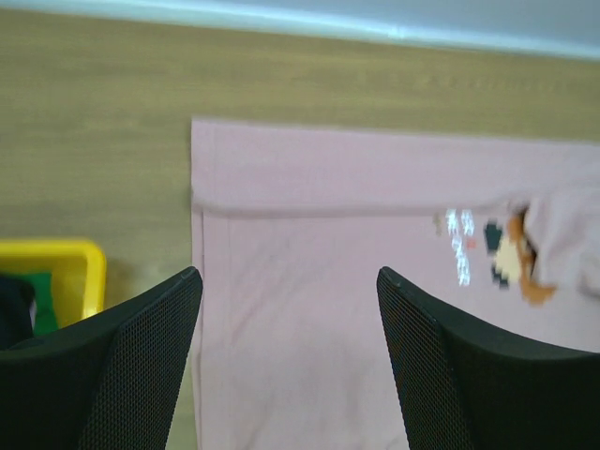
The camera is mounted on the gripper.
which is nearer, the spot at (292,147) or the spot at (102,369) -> spot at (102,369)
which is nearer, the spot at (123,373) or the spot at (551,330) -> spot at (123,373)
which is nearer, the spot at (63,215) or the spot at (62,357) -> spot at (62,357)
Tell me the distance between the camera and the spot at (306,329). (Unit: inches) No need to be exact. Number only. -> 14
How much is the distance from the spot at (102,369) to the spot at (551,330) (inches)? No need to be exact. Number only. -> 19
